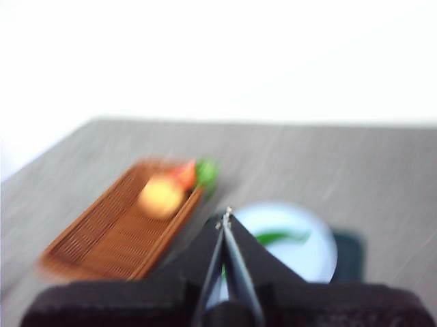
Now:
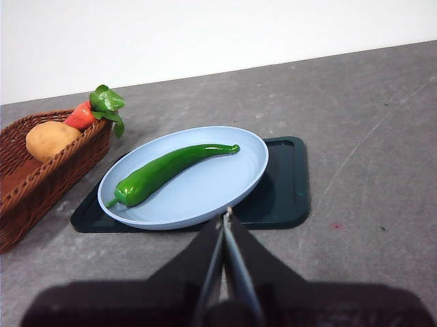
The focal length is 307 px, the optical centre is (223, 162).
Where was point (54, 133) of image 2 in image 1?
[167, 193]
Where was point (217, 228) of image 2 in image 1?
on the gripper
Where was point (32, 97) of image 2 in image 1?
[129, 116]
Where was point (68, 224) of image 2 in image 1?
hidden
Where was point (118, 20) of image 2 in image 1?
[212, 69]
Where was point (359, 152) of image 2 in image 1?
[412, 263]
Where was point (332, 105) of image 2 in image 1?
[397, 197]
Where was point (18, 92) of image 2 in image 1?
[119, 110]
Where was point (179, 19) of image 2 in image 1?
[266, 75]
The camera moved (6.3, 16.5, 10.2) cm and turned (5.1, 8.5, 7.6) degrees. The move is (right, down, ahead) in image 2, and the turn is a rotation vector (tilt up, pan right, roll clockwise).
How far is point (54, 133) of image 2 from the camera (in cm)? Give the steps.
Match in image 1: (167, 193)
Lens distortion: small
Corrected for the turn = (167, 193) rotated by (-5.1, -8.5, -7.6) degrees = (124, 233)
Disparity in y = 233 - 133 = 100 px
Pixels from centre = 233 - 162 = 71 px
Depth = (focal length × move down - pixels from centre × move ahead) / disparity = (307 × 16.5 - 71 × 10.2) / 100 = (5065.5 - 724.2) / 100 = 4341.3 / 100 = 43.4 cm
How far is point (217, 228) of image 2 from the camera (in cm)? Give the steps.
Match in image 1: it moves with the camera, so can't triangulate
Depth ≈ 11.1 cm
